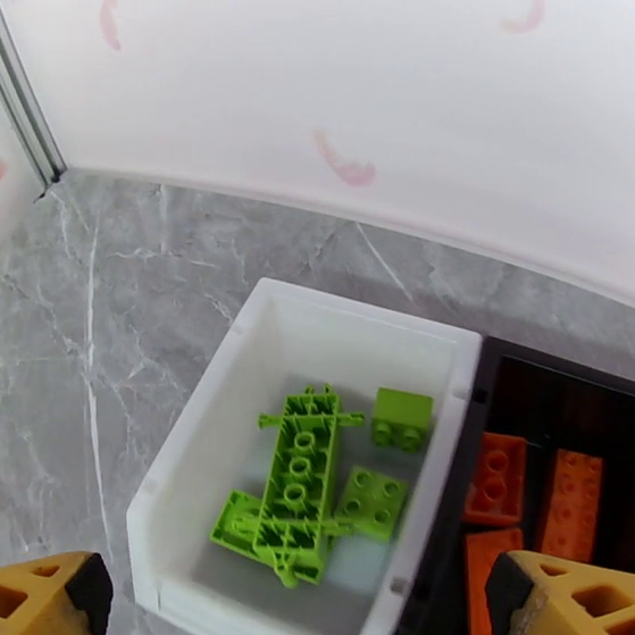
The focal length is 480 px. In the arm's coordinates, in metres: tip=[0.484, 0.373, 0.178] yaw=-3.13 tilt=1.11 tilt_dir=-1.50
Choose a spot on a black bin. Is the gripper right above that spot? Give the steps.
Black bin: at (571, 379)
Going straight down, the gripper lands at: (334, 621)
Error right in the image ≈ 0.123 m
Error up in the image ≈ 0.093 m
Image right, in the arm's axes = (cos(yaw), sin(yaw)) = (cos(-3.13), sin(-3.13)) = (-1.000, -0.012)
Image up, in the arm's axes = (-sin(yaw), cos(yaw)) = (0.012, -1.000)
Move = error right × image right + error up × image up = 0.123 × (-1.000, -0.012) + 0.093 × (0.012, -1.000) = (-0.122, -0.094) m
New position = tip + move = (0.484, 0.373) + (-0.122, -0.094) = (0.362, 0.279) m
Distance to move = √((-0.122)² + (-0.094)²) = 0.154 m
Lined up (within 0.02 m)? 0.154 ≥ 0.02, so no
